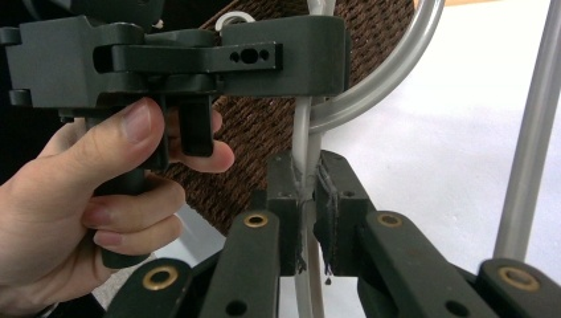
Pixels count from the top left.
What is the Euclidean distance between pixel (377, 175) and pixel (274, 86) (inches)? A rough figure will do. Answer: It comes to 9in.
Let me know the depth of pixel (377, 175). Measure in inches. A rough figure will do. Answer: I'd estimate 11in.
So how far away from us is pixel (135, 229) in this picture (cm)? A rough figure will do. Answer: About 14cm.
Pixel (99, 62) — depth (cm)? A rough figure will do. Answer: Maybe 10cm.
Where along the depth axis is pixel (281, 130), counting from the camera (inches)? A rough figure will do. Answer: 12in, roughly.
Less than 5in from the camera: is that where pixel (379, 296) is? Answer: yes
